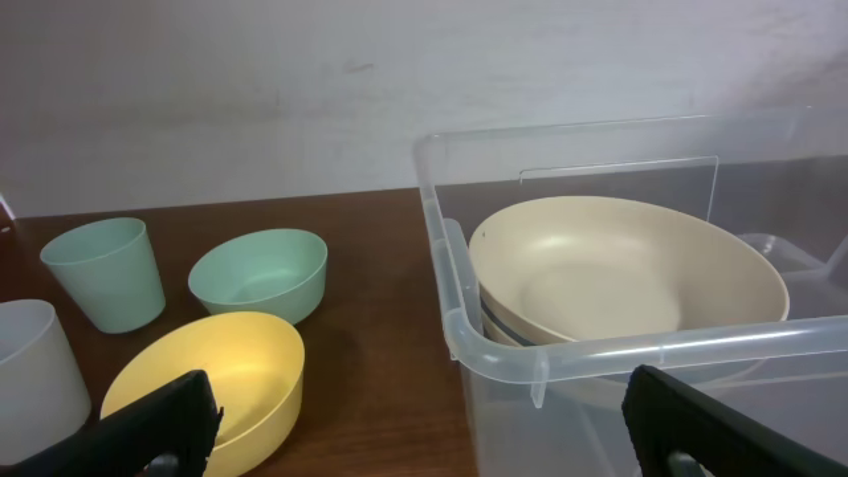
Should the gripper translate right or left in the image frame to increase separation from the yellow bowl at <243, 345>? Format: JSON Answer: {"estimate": "right"}
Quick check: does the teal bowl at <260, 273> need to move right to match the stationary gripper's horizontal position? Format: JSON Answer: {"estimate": true}
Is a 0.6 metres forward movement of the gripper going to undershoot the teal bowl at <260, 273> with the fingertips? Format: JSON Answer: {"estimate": false}
